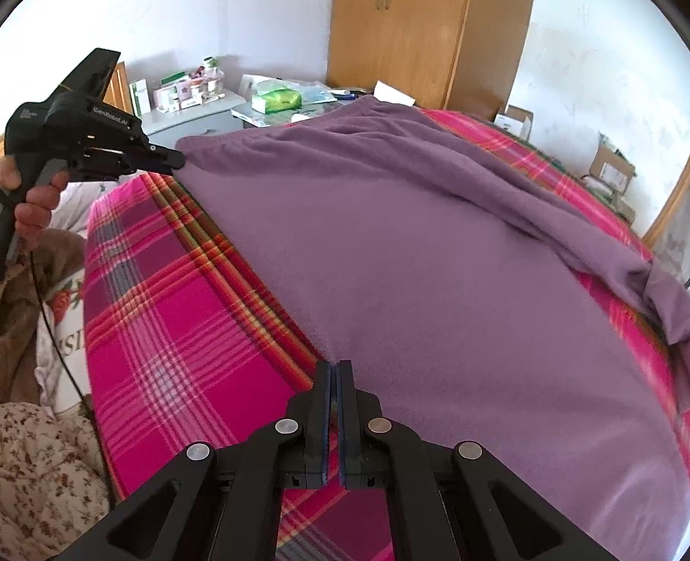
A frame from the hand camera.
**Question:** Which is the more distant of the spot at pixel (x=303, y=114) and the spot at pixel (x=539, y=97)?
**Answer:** It's the spot at pixel (x=539, y=97).

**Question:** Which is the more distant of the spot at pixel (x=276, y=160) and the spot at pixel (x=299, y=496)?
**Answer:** It's the spot at pixel (x=276, y=160).

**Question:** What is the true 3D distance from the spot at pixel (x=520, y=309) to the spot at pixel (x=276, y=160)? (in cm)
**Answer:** About 24.9 centimeters apart.

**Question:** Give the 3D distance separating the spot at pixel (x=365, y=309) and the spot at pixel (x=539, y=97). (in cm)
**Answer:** They're about 155.9 centimeters apart.

